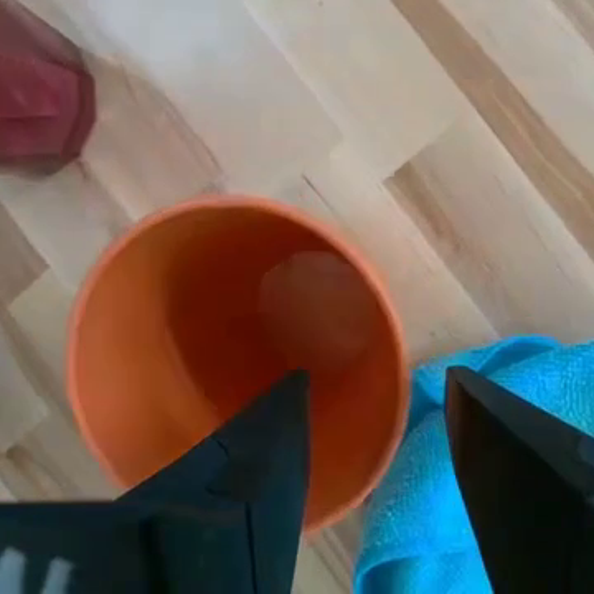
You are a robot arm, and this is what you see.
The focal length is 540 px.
Query: The light blue cloth @ (x=593, y=381): which way does the orange cup @ (x=230, y=297) have to move to get there, right or left? Format: JSON
Result: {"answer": "right"}
Query: Is 100mm forward too far, in the sense that the gripper's fingertips would go past the light blue cloth @ (x=593, y=381)? Format: JSON
Result: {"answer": true}
